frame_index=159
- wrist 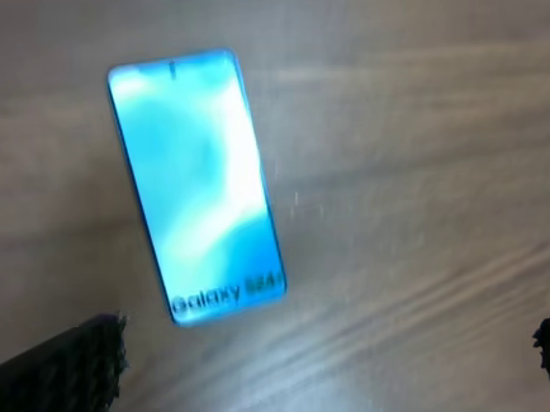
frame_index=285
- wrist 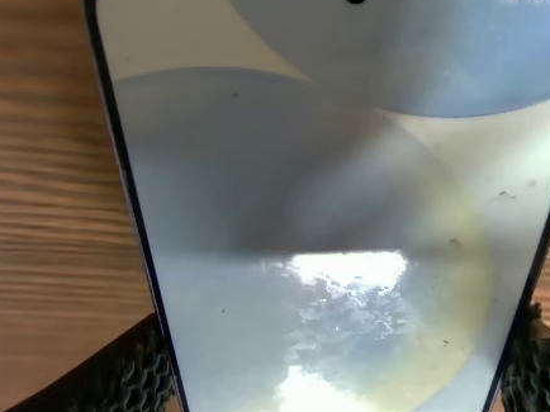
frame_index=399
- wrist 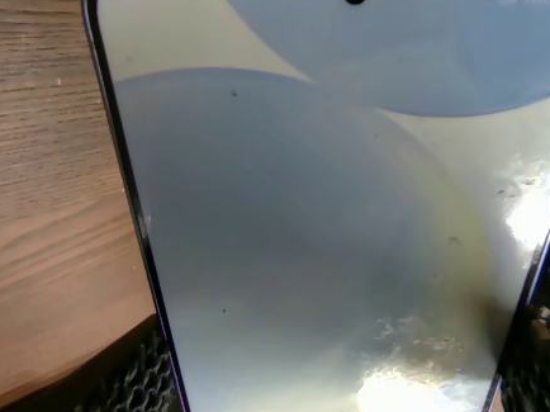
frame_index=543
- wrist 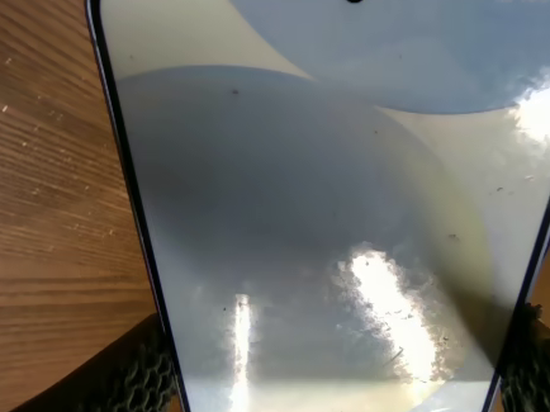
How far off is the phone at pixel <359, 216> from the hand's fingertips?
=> Approximately 1.5 inches.
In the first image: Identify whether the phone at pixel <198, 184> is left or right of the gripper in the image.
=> Left, as far as I can tell.
